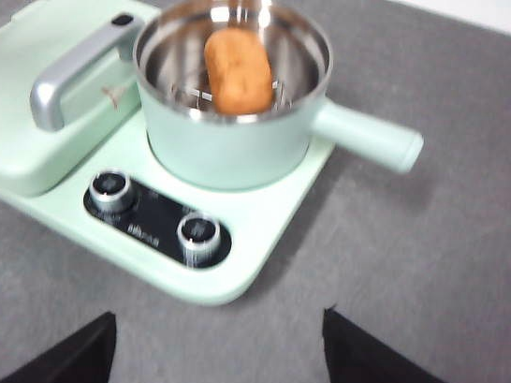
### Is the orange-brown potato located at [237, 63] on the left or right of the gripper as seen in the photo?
right

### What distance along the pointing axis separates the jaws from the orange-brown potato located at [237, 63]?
about 24.8 centimeters

